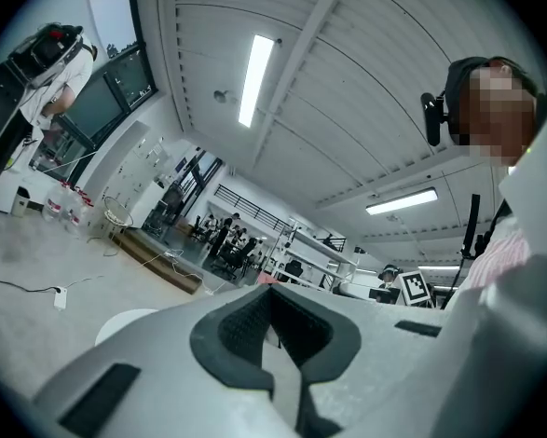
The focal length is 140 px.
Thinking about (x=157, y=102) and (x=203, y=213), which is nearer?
(x=157, y=102)

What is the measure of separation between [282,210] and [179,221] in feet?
16.885

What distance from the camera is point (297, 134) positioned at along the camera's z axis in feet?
6.813

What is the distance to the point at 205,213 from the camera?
6.797 metres

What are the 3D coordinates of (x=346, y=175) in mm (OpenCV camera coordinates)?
(1347, -794, 2385)

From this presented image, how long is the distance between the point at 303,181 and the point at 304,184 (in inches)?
4.15

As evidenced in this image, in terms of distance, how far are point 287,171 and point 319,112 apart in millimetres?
1603

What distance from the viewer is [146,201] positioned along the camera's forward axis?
2.309m

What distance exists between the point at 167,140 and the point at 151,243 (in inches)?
92.89

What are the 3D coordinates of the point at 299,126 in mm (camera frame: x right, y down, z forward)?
(412, -1428, 1915)

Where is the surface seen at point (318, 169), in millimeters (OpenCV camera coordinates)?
(874, -966, 2585)

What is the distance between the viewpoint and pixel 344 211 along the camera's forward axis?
3.433 meters

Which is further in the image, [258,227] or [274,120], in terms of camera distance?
[258,227]

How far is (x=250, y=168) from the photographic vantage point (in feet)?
10.744

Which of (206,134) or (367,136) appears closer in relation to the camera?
(367,136)

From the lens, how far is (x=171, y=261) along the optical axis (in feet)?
7.501

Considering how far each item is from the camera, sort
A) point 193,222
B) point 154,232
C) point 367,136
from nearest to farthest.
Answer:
point 367,136 → point 154,232 → point 193,222

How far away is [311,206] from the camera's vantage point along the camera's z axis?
3.780m

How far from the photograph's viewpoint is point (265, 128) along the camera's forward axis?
6.474 ft

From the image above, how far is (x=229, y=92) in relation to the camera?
5.142ft

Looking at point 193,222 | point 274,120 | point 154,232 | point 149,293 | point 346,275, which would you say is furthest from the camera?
point 193,222

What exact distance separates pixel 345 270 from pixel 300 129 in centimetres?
367.0

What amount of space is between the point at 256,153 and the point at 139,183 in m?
2.316
